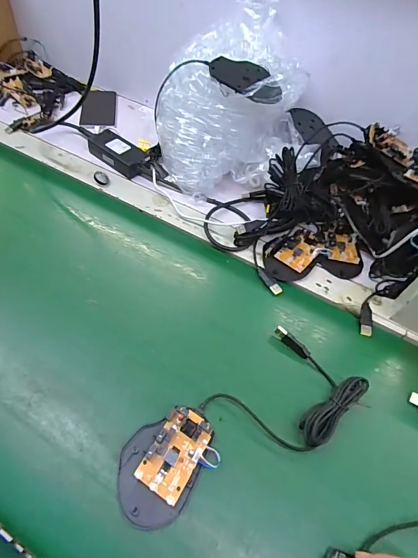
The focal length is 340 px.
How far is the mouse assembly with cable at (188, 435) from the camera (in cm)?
34.9
